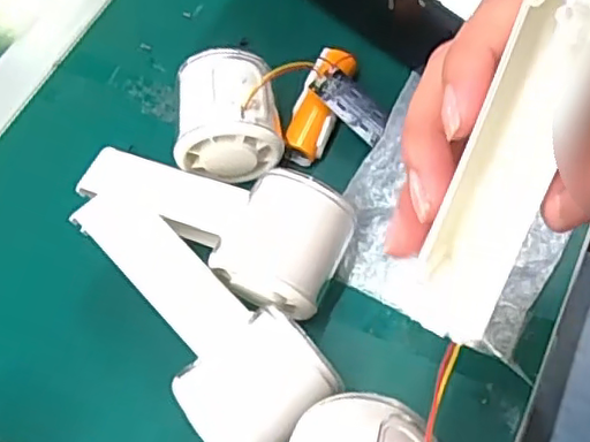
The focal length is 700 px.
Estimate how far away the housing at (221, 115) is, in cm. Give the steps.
Opposite edges: (228, 48), (228, 183)
Real span ≈ 7.8 cm
Apparent span = 183 − 48 = 135 px
Depth = focal length × real span ÷ apparent span = 700 × 7.8 ÷ 135 = 40.4 cm
